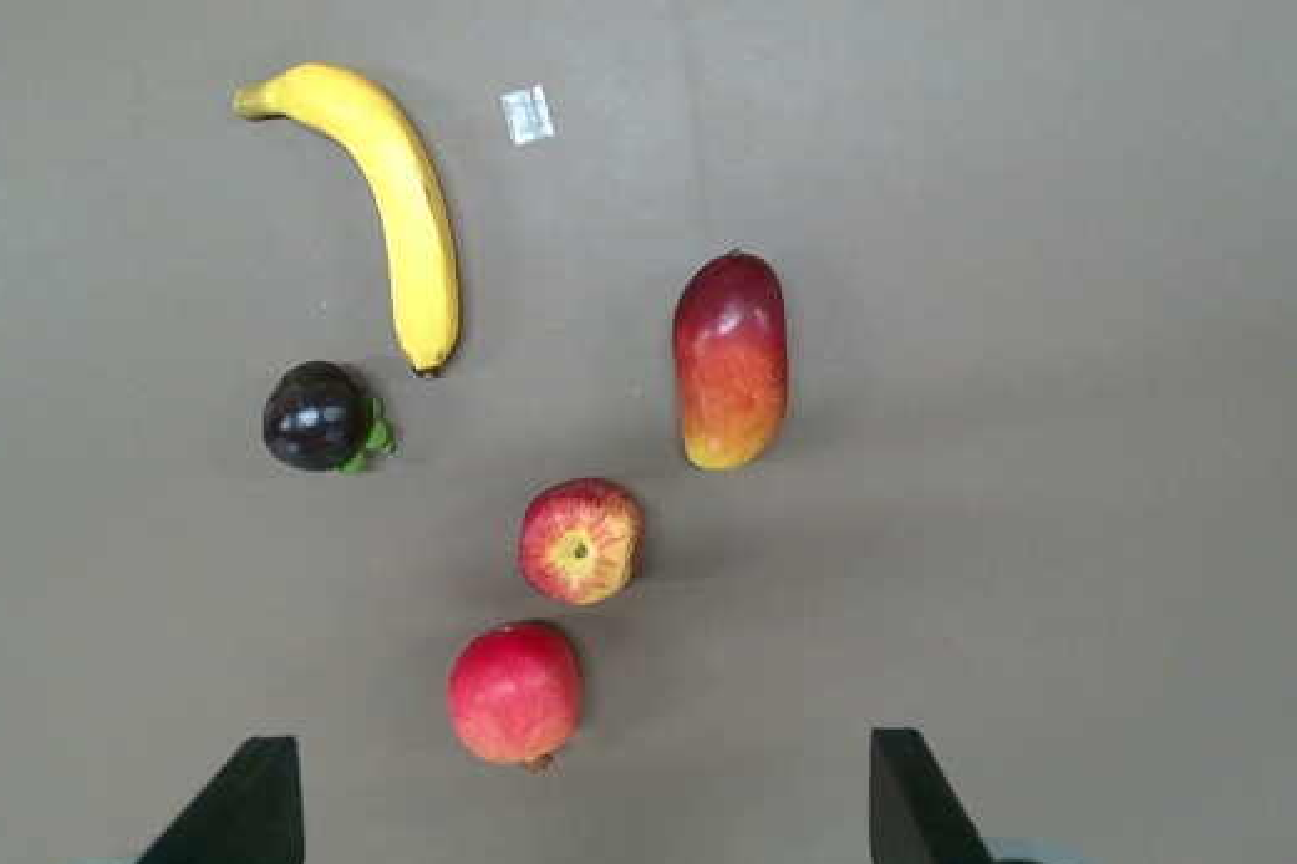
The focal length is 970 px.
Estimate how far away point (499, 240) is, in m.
0.56
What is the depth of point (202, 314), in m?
0.57
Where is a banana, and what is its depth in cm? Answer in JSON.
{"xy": [337, 103], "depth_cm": 52.1}
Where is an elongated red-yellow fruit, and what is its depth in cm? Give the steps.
Position in the image: (730, 329)
Opposite edges: (724, 255), (737, 467)
Apparent size = √((737 - 724)² + (467 - 255)²) = 212 px
Actual size ≈ 11.6 cm
Distance = focal length · actual size / apparent size = 970 · 11.6 / 212 = 53.1 cm
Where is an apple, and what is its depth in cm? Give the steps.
Position in the image: (581, 521)
Opposite edges: (581, 479), (581, 603)
Apparent size = 603 - 479 = 124 px
Actual size ≈ 6.9 cm
Distance = focal length · actual size / apparent size = 970 · 6.9 / 124 = 54.0 cm
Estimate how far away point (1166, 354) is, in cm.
55.7
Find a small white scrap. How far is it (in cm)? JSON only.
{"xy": [526, 105], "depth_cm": 54.4}
